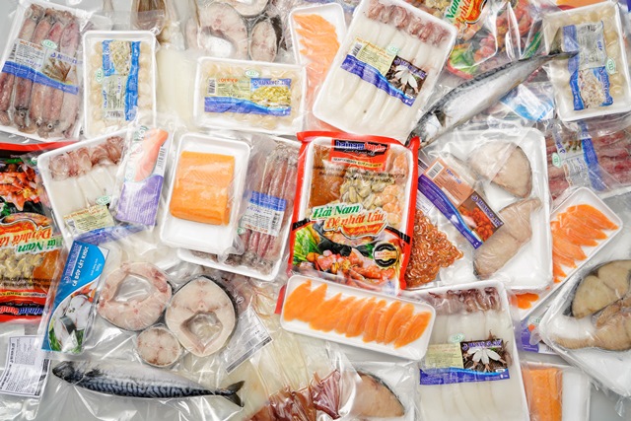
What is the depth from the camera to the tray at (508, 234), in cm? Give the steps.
Opposite edges: (508, 127), (509, 291)
Physical size parallel to the image plane ≈ 27.3 cm
Size in pixels = √((509 - 508)² + (291 - 127)²) = 164 px
Focal length ≈ 540 px
Distance = focal length × physical size / size in pixels = 540 × 27.3 / 164 = 89.9 cm
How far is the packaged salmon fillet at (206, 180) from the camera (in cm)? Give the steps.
Opposite edges: (215, 136), (195, 251)
Physical size parallel to the image plane ≈ 19.5 cm
Size in pixels = √((215 - 195)² + (251 - 136)²) = 117 px
Distance = focal length × physical size / size in pixels = 540 × 19.5 / 117 = 90.0 cm
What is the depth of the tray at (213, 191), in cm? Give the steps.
Opposite edges: (213, 135), (192, 250)
Physical size parallel to the image plane ≈ 19.5 cm
Size in pixels = √((213 - 192)² + (250 - 135)²) = 117 px
Distance = focal length × physical size / size in pixels = 540 × 19.5 / 117 = 90.0 cm
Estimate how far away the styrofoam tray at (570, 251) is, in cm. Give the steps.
Opposite edges: (511, 306), (610, 208)
Physical size parallel to the image plane ≈ 23.3 cm
Size in pixels = √((610 - 511)² + (306 - 208)²) = 139 px
Distance = focal length × physical size / size in pixels = 540 × 23.3 / 139 = 90.5 cm
